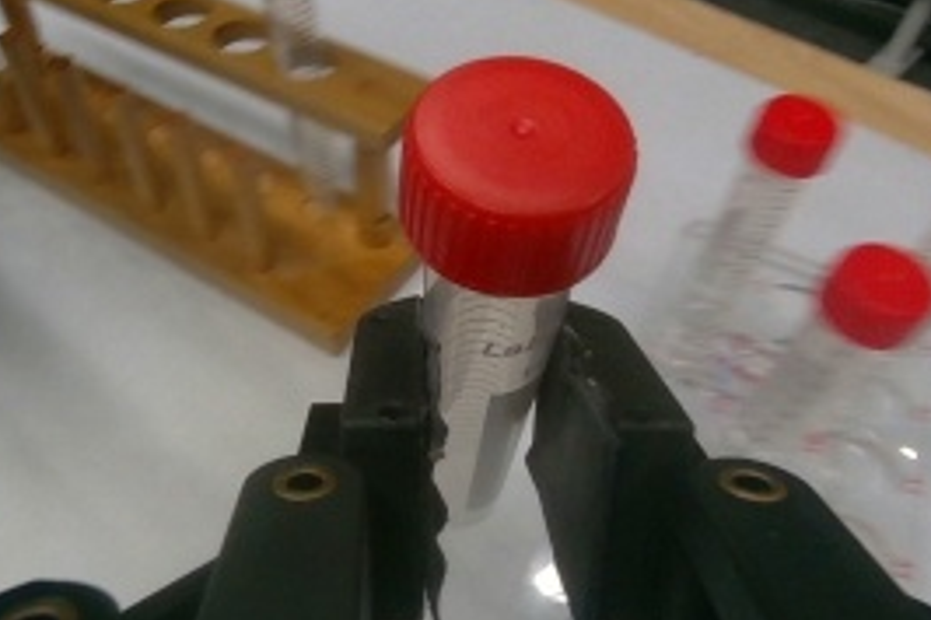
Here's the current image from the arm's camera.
**How far does the red cap at (519, 141) lie from the point of view of this shot? Round it. Say it as you would aloud.**
Five centimetres.

